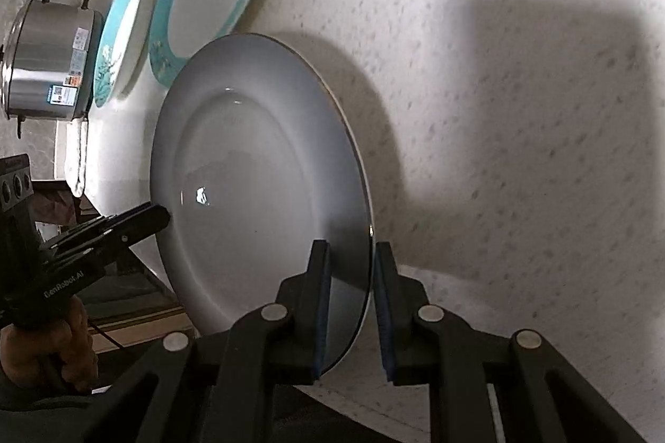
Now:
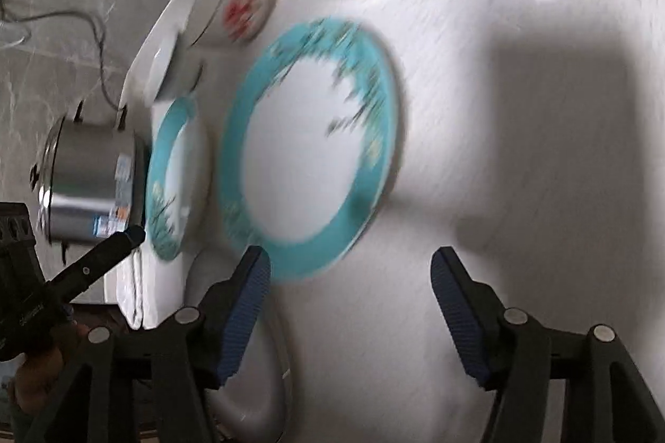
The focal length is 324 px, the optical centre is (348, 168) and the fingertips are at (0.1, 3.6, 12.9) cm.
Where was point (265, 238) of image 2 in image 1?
[175, 59]
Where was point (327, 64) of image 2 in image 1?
out of view
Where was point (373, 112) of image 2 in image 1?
out of view
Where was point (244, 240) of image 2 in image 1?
[160, 64]
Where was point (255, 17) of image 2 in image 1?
out of view
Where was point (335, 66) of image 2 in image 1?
out of view
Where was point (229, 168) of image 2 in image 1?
[161, 14]
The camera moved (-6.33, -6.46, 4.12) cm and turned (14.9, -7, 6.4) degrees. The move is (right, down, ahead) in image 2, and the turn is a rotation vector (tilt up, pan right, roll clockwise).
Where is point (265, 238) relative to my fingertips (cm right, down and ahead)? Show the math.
In image 1: (175, 59)
Lens distortion: too large to triangulate
Depth by eye ≈ 23.6 cm
Right of the camera ≈ -6.3 cm
Down from the camera ≈ 5.3 cm
Offset = (right, down, depth) - fingertips = (-6.3, 5.3, 23.6) - (0.1, 3.6, 12.9) = (-6.4, 1.7, 10.7) cm
Between the fingers? no
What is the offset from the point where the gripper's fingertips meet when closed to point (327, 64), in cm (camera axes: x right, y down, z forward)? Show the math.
In image 1: out of view, so can't triangulate
Depth by eye ≈ 21.5 cm
Right of the camera ≈ -1.4 cm
Down from the camera ≈ -7.2 cm
Offset = (right, down, depth) - fingertips = (-1.4, -7.2, 21.5) - (0.1, 3.6, 12.9) = (-1.5, -10.8, 8.6) cm
Between the fingers? no
